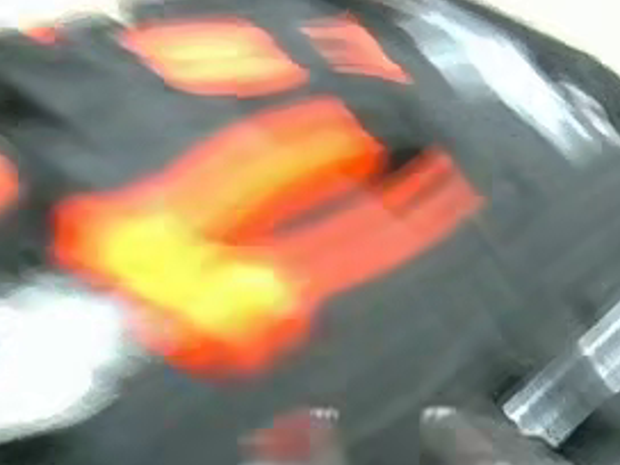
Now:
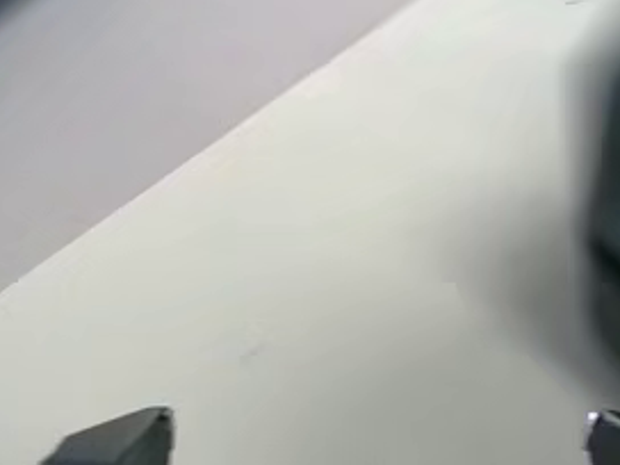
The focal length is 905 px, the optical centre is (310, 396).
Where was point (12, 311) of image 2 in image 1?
out of view
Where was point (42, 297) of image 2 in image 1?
out of view
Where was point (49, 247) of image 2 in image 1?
out of view
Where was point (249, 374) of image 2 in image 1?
out of view
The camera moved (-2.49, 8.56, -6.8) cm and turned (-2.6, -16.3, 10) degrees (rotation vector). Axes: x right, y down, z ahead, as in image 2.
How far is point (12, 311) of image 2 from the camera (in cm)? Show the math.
In image 1: out of view, so can't triangulate
Depth ≈ 20.4 cm
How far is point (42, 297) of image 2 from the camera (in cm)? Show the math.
In image 1: out of view, so can't triangulate
Depth ≈ 20.5 cm
